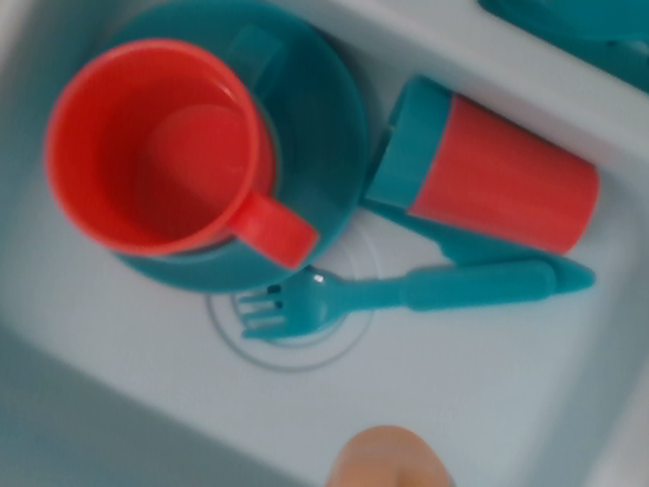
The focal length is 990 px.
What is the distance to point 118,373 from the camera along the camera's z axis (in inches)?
13.76

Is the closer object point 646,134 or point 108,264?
point 646,134

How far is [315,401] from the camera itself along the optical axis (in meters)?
0.349

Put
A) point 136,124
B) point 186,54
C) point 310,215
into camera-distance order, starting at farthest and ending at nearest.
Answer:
1. point 310,215
2. point 136,124
3. point 186,54

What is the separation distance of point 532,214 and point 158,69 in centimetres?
12.3

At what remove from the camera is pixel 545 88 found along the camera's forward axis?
11.01 inches

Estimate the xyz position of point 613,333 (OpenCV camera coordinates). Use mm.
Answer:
(96, 30, 325)

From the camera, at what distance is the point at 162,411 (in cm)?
35.0

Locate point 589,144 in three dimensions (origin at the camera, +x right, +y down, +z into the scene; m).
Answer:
(0.080, -0.030, 0.296)

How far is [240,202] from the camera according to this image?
26.4 cm

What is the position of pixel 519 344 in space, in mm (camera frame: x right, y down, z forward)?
(68, 35, 345)

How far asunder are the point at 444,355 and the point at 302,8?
12.8 centimetres

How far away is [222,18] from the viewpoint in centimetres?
32.4

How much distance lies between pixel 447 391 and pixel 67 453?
0.128m

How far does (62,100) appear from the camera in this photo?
10.89 inches

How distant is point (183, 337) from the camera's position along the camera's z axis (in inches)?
13.70

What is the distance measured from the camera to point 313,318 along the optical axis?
0.345m

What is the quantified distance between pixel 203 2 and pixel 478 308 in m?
0.139

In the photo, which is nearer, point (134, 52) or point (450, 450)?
point (134, 52)

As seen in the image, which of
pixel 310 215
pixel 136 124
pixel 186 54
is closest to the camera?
pixel 186 54

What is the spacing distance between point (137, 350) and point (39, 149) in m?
0.075

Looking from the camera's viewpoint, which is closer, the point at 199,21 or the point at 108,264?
the point at 199,21

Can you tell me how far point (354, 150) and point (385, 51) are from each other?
0.036m
